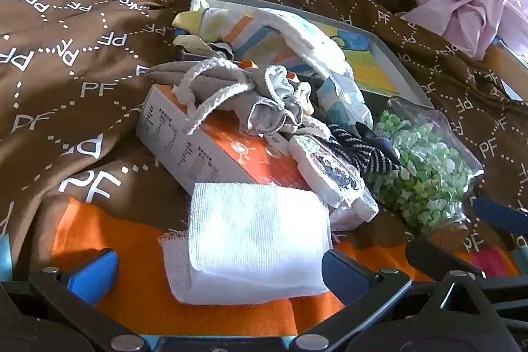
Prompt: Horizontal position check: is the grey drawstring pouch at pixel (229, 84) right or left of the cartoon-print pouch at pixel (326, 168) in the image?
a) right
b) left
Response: b)

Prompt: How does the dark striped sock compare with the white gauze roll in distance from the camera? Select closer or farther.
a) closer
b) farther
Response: b)

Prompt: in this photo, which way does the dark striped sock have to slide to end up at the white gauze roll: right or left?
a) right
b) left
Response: b)

